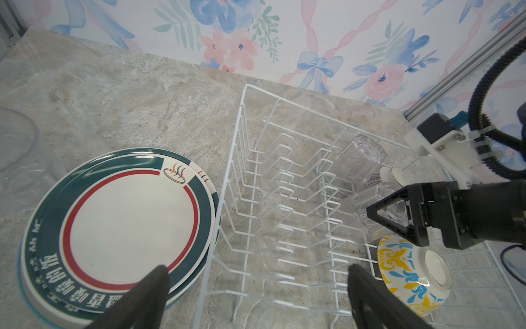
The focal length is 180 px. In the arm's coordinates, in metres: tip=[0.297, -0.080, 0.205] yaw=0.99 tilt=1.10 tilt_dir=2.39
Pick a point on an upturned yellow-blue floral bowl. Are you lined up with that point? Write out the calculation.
Upturned yellow-blue floral bowl: at (412, 273)
Going straight down, the gripper lands at: (212, 294)
Gap right in the image ≈ 0.300 m
Gap up in the image ≈ 0.022 m
Image right, in the arm's axes = (cos(yaw), sin(yaw)) = (cos(0.99), sin(0.99)) = (0.549, 0.836)
Image up, in the arm's axes = (-sin(yaw), cos(yaw)) = (-0.836, 0.549)
Move = gap right × image right + gap up × image up = 0.300 × (0.549, 0.836) + 0.022 × (-0.836, 0.549) = (0.146, 0.263) m
New position = tip + move = (0.297, -0.080) + (0.146, 0.263) = (0.443, 0.183) m
Length of the move = √(0.146² + 0.263²) = 0.301 m
Lined up (within 0.02 m)? 0.301 ≥ 0.02, so no
